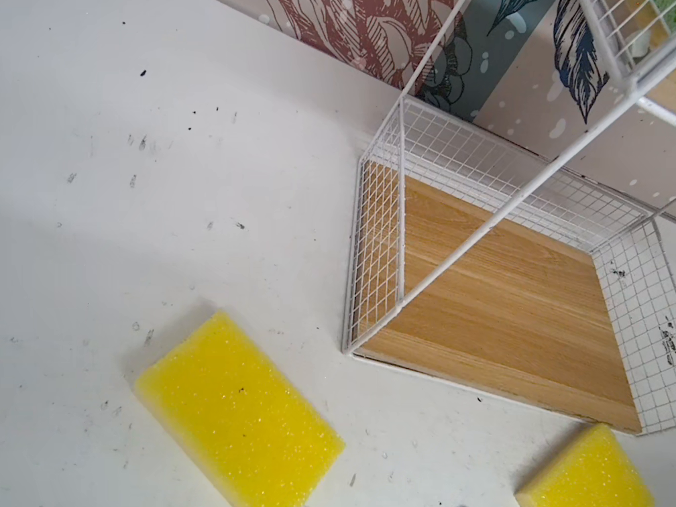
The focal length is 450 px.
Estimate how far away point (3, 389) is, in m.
0.247
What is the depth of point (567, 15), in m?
0.512
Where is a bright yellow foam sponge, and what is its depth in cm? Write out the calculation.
Pixel: (214, 391)
Edges: (176, 348), (308, 497)
Apparent span = √((308 − 176)² + (497 − 348)²) = 199 px
Real span ≈ 11.4 cm
Depth = focal length × real span ÷ apparent span = 450 × 11.4 ÷ 199 = 25.8 cm
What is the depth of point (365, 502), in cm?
29.8
